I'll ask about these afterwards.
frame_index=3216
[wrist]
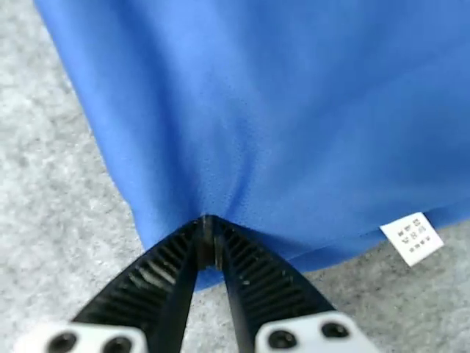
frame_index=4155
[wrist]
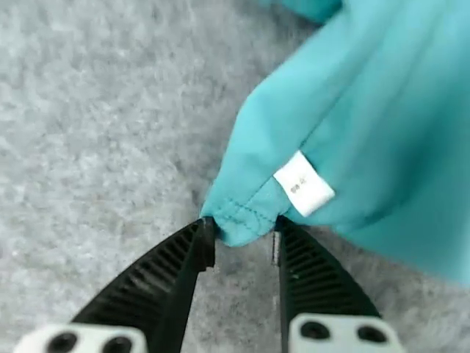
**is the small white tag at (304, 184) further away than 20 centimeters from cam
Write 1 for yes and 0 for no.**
0

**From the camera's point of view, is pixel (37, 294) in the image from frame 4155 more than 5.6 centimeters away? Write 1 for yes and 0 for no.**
1

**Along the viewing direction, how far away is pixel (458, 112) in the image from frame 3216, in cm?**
11.8

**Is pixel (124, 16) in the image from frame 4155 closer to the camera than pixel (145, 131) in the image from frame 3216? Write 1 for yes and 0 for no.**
1

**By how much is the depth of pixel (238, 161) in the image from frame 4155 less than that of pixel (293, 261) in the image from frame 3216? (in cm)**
2.8

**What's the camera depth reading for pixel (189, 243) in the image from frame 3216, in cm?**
10.9

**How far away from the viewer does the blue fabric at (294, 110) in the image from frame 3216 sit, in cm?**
12.0

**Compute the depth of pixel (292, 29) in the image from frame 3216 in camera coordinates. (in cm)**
11.5

